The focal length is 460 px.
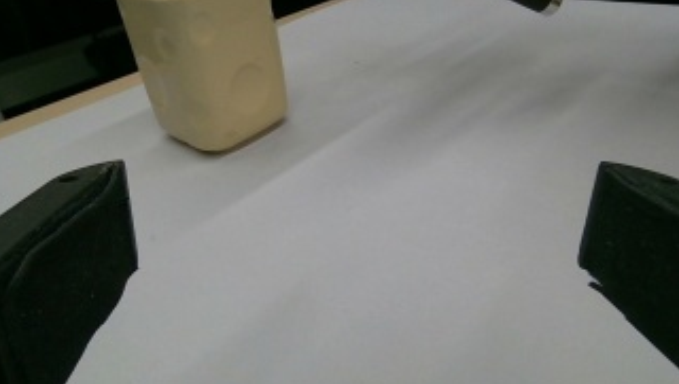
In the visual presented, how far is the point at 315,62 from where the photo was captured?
0.46m

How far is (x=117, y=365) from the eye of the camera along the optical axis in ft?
0.63

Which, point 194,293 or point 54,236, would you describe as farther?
point 194,293

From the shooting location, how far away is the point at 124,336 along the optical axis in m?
0.20

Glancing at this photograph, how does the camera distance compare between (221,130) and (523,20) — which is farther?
(523,20)

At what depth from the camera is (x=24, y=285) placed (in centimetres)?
6.0

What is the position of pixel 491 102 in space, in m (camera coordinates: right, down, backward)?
(0.117, -0.069, -0.357)

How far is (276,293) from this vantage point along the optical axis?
0.715 ft

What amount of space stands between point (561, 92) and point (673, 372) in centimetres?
24.4

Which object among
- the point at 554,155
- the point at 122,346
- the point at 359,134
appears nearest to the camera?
the point at 122,346

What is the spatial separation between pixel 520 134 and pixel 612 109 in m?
0.08

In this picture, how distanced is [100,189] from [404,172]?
22.7 centimetres

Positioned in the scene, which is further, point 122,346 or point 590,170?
point 590,170

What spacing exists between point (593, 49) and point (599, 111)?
0.13m

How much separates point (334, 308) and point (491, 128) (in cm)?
18.7

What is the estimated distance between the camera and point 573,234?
0.771ft

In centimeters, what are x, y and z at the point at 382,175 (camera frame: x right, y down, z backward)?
(2.7, -1.1, -28.9)

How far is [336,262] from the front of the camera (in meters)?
0.23

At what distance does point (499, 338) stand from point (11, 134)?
41.1cm

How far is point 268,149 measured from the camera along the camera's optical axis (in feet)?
1.07

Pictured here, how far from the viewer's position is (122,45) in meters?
1.57

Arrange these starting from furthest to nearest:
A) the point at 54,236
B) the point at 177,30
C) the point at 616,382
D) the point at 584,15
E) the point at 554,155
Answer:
the point at 584,15, the point at 554,155, the point at 177,30, the point at 616,382, the point at 54,236

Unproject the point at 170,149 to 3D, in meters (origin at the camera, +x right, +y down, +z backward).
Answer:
(-0.125, -0.032, -0.336)
